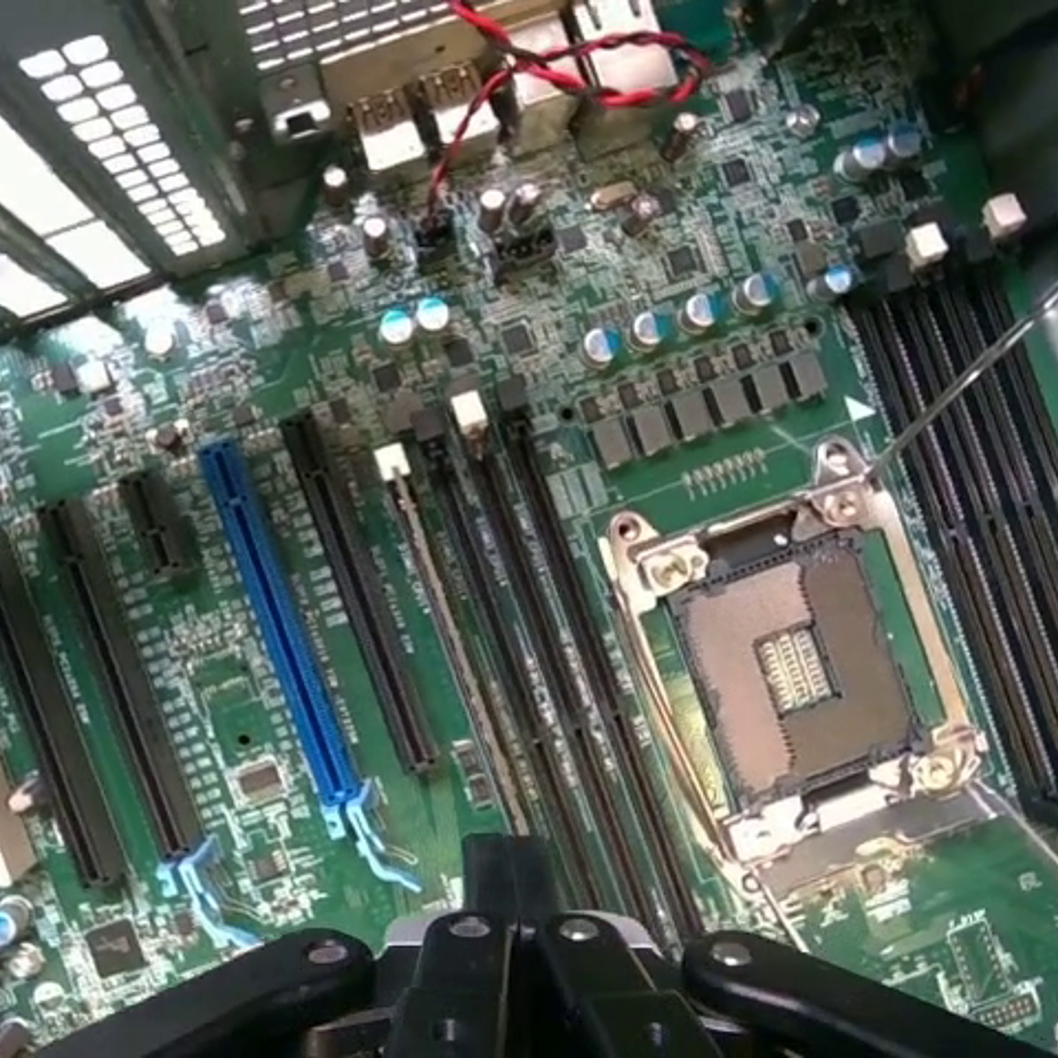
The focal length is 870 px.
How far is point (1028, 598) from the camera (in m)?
0.219
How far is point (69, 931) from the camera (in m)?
0.213
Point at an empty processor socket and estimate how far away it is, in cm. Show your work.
Pixel: (794, 673)
Endpoints: (756, 562), (832, 781)
Size in pixels = √((832 − 756)² + (781 − 562)²) = 232 px
Physical size ≈ 5.8 cm
Distance = focal length × physical size ÷ size in pixels = 870 × 5.8 ÷ 232 = 21.8 cm
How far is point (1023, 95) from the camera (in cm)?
20.4
